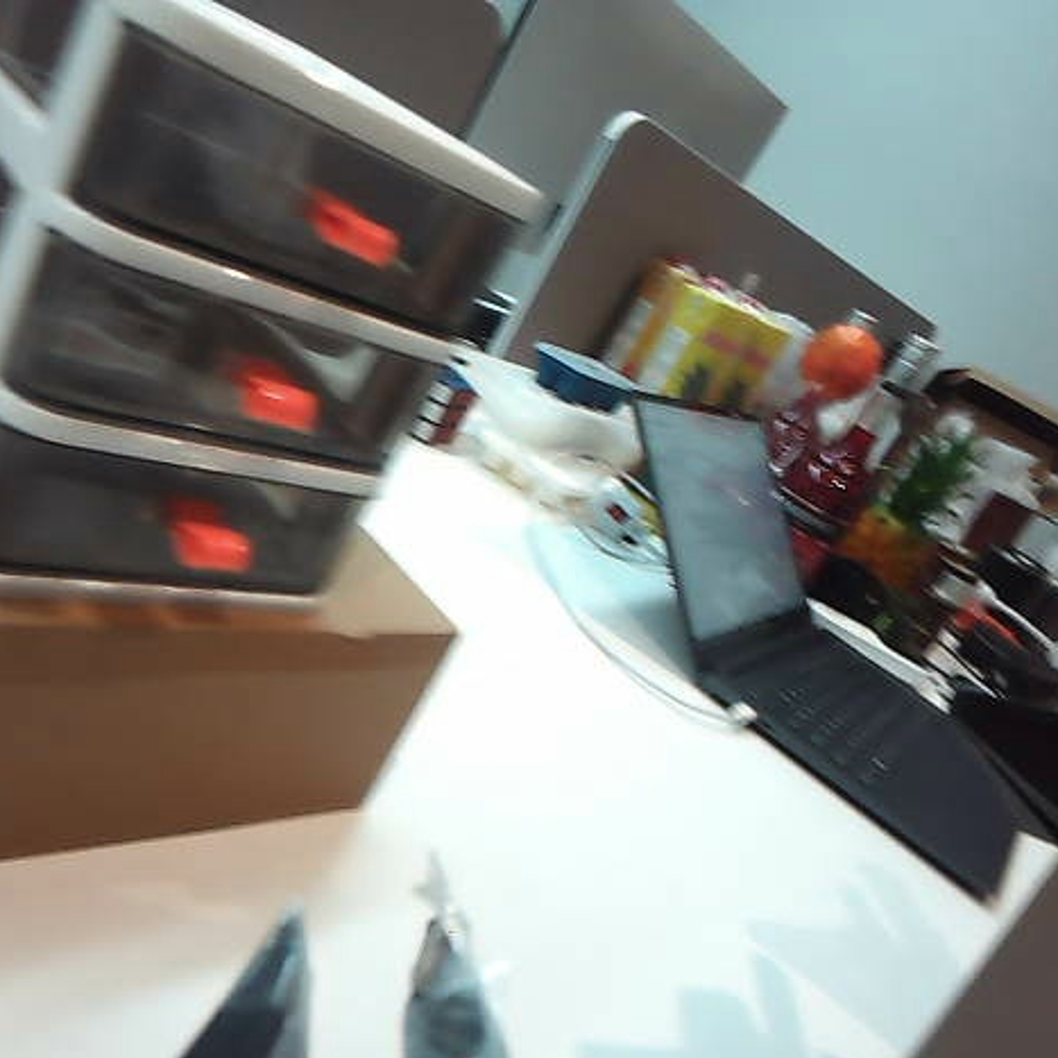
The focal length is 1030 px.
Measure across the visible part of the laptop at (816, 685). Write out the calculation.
Real size ≈ 35.8 cm
Edge pixels: (637, 421), (943, 871)
Size in the image = √((943 − 637)² + (871 − 421)²) = 544 px
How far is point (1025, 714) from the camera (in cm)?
35.9
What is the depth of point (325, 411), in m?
0.325
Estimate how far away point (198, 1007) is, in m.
0.310
